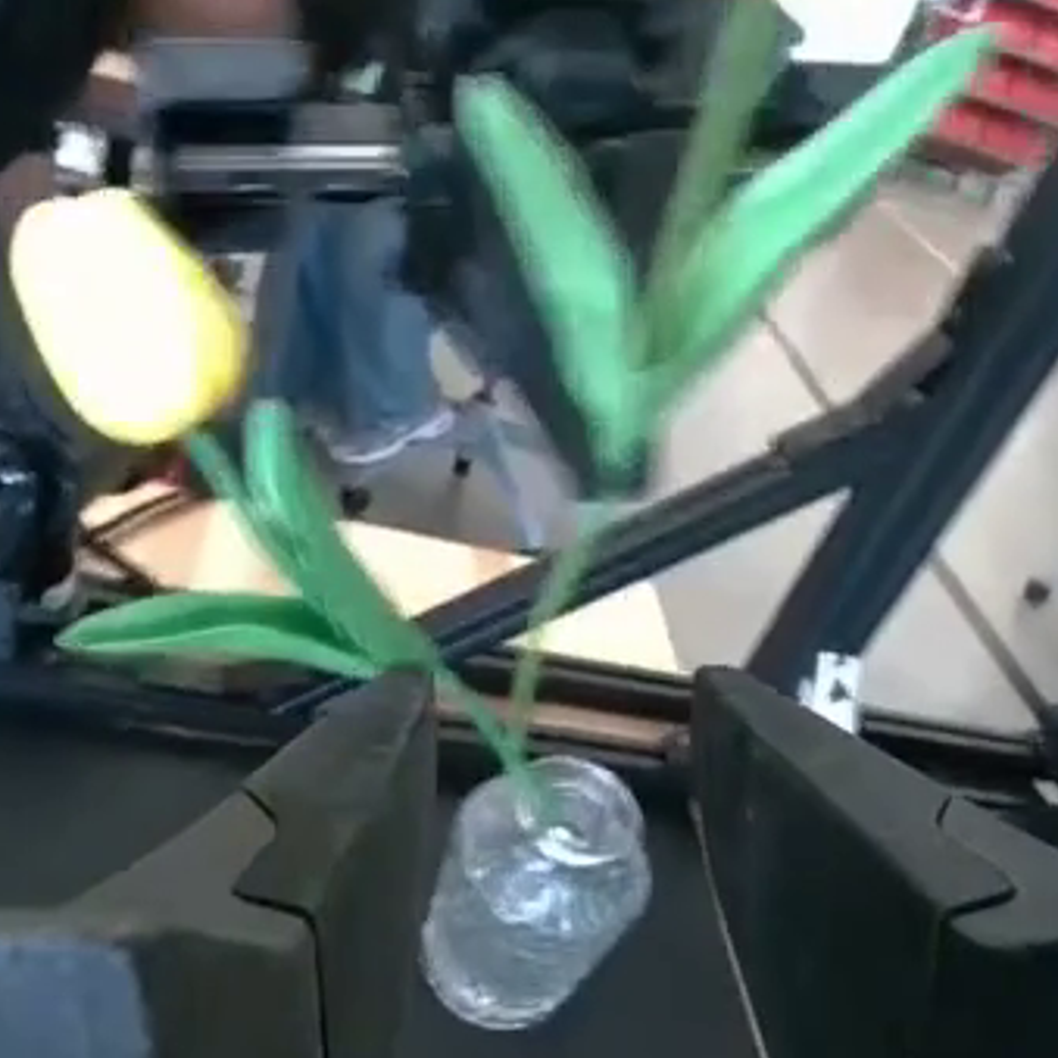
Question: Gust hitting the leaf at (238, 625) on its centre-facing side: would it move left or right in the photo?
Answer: Left.

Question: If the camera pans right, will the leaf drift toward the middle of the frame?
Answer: No.

